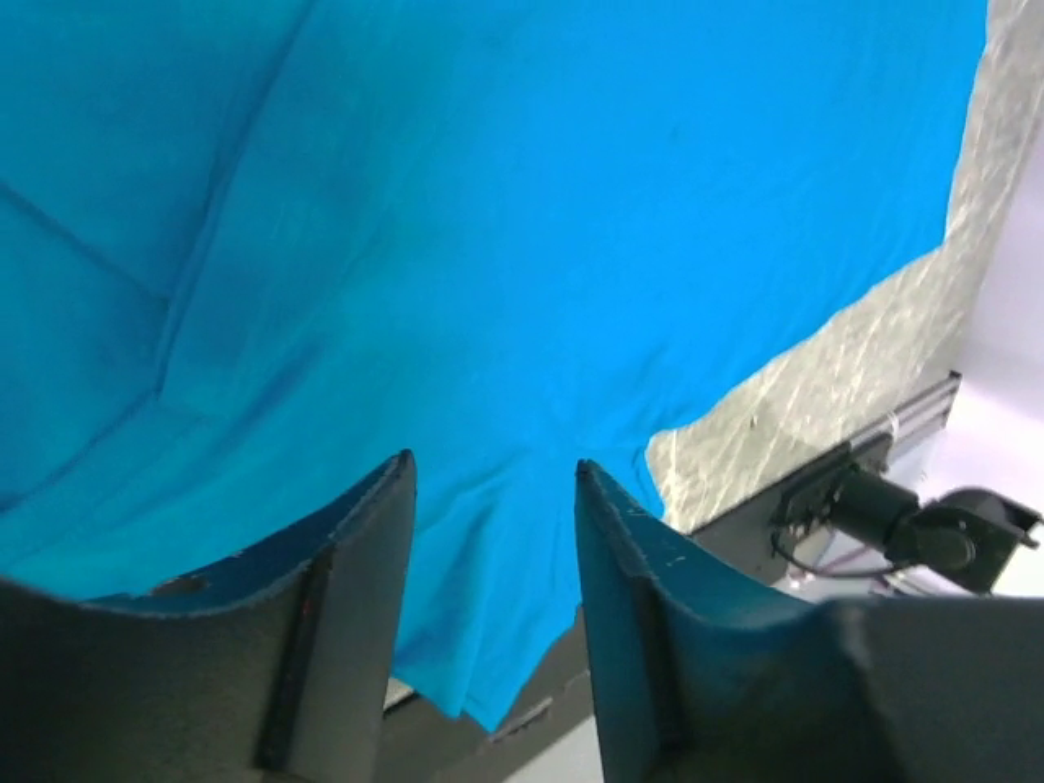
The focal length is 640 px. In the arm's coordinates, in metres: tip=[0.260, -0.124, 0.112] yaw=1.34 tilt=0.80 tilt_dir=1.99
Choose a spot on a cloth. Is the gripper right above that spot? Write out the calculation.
Cloth: pixel (317, 237)
Going straight down, the gripper lands at: (318, 350)
Error right in the picture: about 0.004 m
Error up in the picture: about 0.039 m
Picture right, in the arm's axes = (cos(yaw), sin(yaw)) = (cos(1.34), sin(1.34)) = (0.229, 0.973)
Picture up, in the arm's axes = (-sin(yaw), cos(yaw)) = (-0.973, 0.229)
Move = error right * picture right + error up * picture up = 0.004 * (0.229, 0.973) + 0.039 * (-0.973, 0.229) = (-0.037, 0.013) m
New position = tip + move = (0.260, -0.124) + (-0.037, 0.013) = (0.223, -0.111) m
Distance to move = sqrt((-0.037)^2 + 0.013^2) = 0.039 m
Lined up (within 0.02 m)? 0.039 >= 0.02, so no
